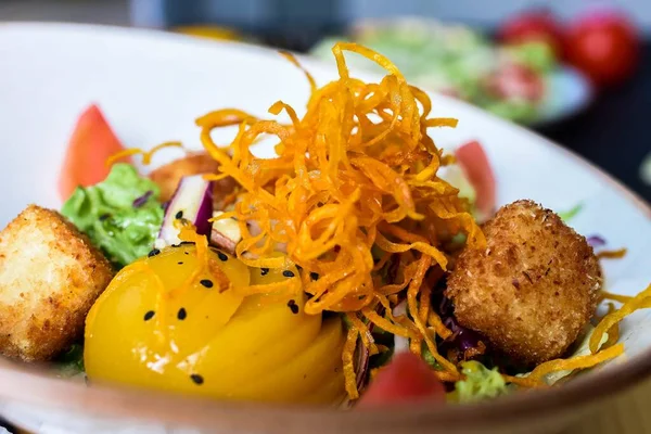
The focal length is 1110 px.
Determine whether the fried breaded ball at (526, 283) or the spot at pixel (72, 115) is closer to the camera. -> The fried breaded ball at (526, 283).
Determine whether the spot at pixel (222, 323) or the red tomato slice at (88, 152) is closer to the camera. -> The spot at pixel (222, 323).
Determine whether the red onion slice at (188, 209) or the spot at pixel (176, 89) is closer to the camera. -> The red onion slice at (188, 209).
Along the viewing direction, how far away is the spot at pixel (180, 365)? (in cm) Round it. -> About 24 centimeters.
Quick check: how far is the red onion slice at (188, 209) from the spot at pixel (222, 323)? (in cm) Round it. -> About 6 centimeters.
